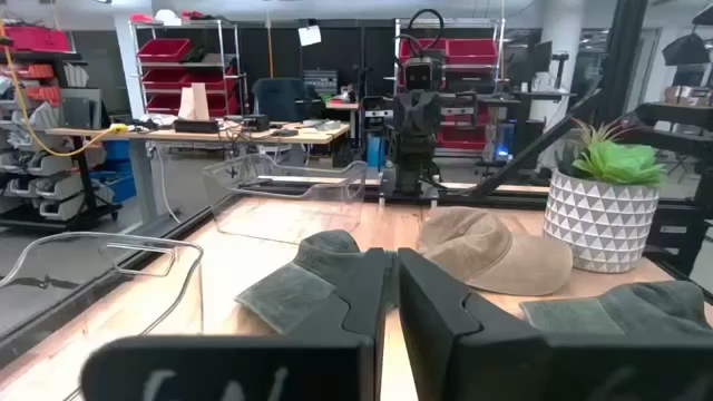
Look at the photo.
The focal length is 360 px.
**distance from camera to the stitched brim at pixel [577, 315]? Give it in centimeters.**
approximately 36.2 centimeters

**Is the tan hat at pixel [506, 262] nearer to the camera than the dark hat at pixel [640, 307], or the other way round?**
the dark hat

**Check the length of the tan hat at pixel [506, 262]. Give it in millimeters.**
approximately 211 millimeters

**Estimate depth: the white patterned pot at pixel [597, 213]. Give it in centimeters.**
approximately 47.5 centimeters

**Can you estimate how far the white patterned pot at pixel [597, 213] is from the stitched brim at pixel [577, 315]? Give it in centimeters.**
approximately 17.9 centimeters

